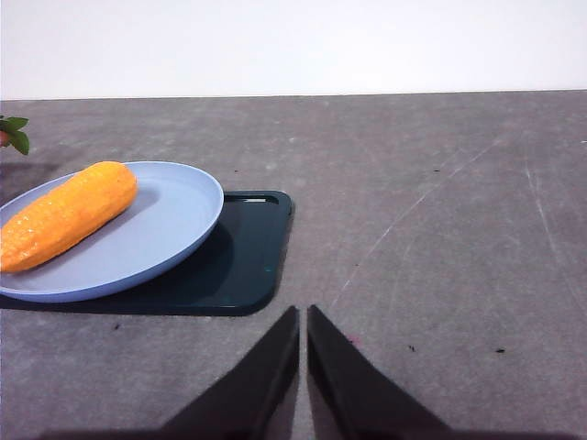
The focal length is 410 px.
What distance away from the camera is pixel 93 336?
278 mm

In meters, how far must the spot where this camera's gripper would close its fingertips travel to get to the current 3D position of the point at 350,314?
0.167

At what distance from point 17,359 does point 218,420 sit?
26.5cm

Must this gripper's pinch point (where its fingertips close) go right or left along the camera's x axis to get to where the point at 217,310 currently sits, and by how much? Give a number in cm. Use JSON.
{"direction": "left", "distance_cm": 5.8}

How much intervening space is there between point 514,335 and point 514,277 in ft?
0.195

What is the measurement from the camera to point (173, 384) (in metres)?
0.244

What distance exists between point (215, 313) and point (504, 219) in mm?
264

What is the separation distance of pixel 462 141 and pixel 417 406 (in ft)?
1.631

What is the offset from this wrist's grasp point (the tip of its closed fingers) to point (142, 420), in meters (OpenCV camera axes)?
(-0.087, 0.080, 0.103)

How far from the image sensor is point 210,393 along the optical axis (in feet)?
0.245

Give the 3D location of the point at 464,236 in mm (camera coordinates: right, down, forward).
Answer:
(139, 15, 352)

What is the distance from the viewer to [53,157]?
0.533 metres

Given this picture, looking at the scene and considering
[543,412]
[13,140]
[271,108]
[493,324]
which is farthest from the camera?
[271,108]

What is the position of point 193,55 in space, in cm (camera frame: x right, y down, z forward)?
(-17.6, -26.8, 67.9)

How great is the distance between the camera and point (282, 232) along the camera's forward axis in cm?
35.8

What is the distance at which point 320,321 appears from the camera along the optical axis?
10.7 centimetres

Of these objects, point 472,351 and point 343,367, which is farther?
point 472,351

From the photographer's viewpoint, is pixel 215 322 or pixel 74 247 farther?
pixel 74 247

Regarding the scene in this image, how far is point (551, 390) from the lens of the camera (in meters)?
0.229

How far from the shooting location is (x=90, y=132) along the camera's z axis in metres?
0.603

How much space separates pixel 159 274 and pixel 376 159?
29.0cm

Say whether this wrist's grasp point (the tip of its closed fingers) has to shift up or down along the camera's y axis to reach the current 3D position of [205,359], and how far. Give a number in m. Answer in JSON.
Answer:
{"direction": "down", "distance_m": 0.058}

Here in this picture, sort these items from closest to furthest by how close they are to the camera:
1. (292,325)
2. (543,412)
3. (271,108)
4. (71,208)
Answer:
(292,325) → (543,412) → (71,208) → (271,108)

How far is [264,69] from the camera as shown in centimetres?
68.3

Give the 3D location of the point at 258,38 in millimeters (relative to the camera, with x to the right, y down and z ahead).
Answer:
(-67, -287, 657)

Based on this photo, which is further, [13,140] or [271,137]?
[271,137]

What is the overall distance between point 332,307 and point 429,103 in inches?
18.33
